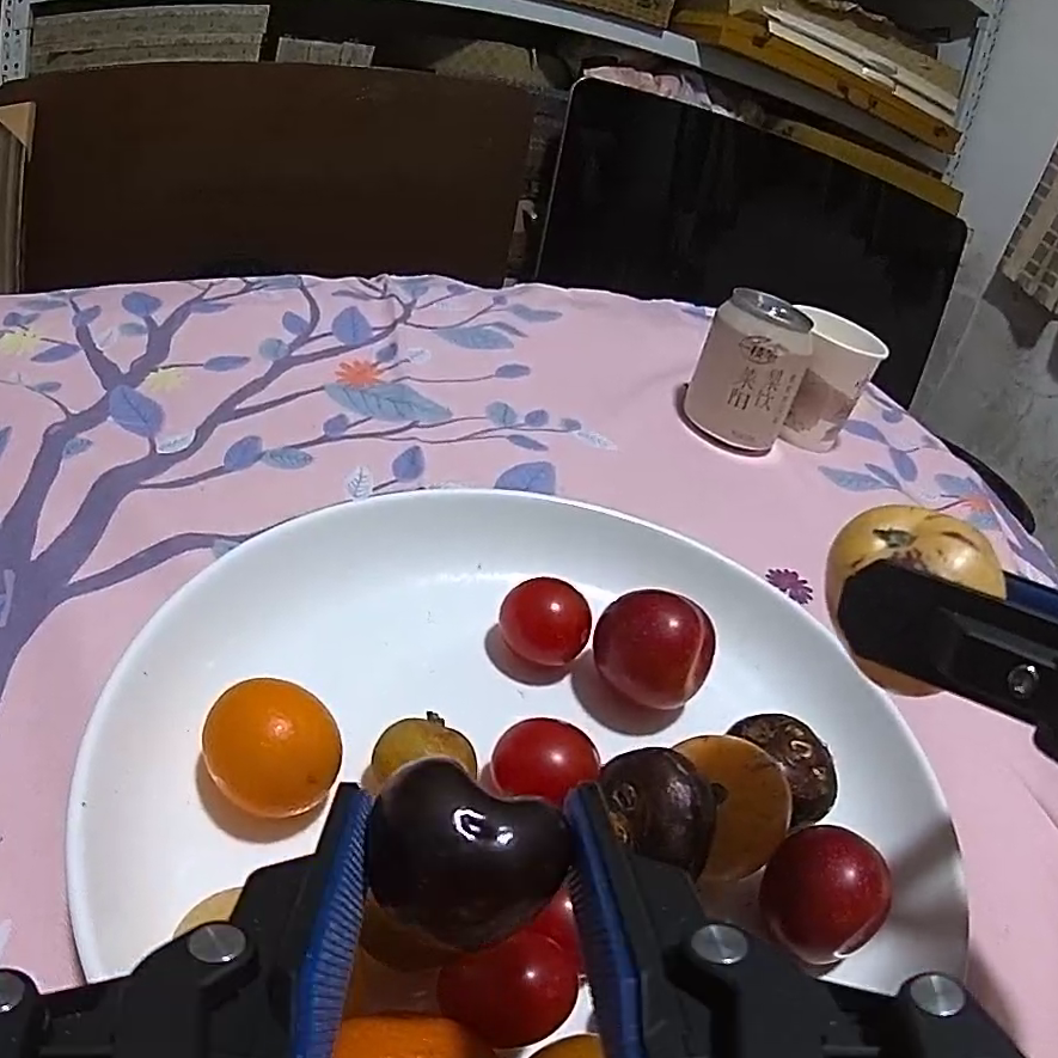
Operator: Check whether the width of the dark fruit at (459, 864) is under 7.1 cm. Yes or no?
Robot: Yes.
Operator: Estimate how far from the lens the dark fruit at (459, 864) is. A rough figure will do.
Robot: The dark fruit at (459, 864) sits about 10 cm away.
